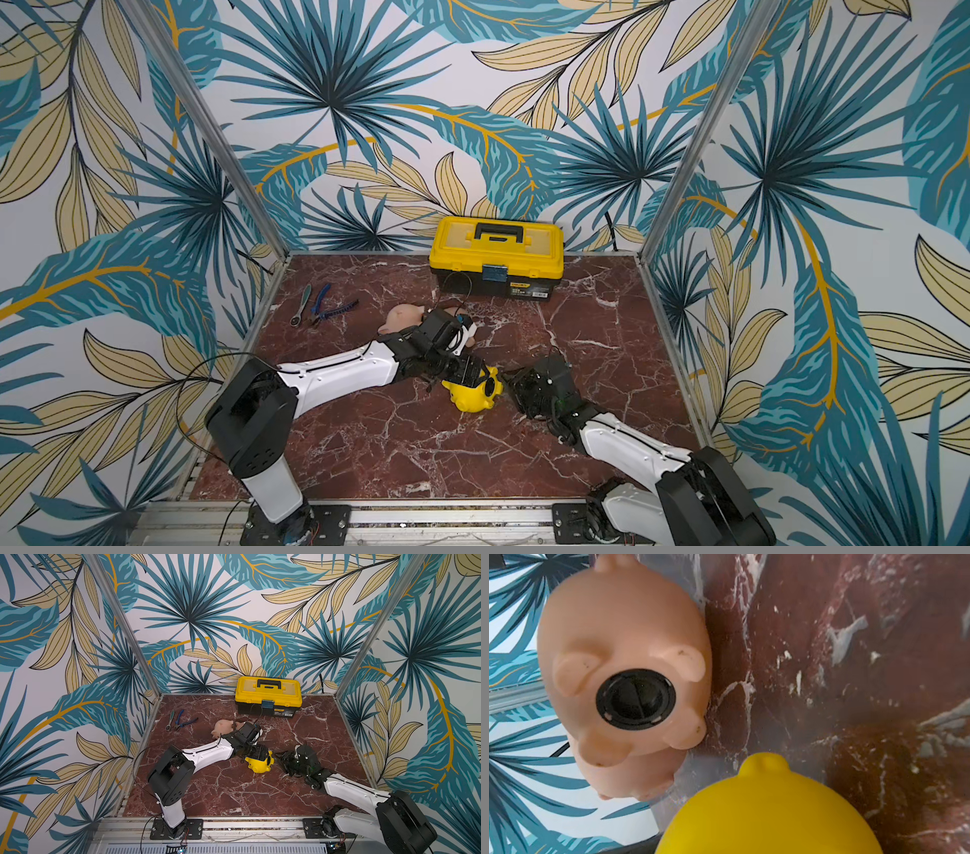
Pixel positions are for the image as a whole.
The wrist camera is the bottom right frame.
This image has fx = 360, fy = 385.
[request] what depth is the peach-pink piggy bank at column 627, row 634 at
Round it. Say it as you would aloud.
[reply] twenty centimetres
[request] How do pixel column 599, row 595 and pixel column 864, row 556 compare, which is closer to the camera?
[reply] pixel column 864, row 556
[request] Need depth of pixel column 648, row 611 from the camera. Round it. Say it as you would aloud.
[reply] twenty-one centimetres
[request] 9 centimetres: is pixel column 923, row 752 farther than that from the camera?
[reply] yes
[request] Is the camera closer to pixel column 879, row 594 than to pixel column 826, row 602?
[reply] yes
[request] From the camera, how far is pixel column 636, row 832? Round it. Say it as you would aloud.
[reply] seventy-seven centimetres
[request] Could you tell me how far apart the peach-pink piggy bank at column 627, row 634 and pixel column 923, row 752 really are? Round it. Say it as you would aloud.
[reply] fifteen centimetres
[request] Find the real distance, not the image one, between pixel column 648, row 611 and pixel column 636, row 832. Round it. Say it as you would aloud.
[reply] sixty-five centimetres
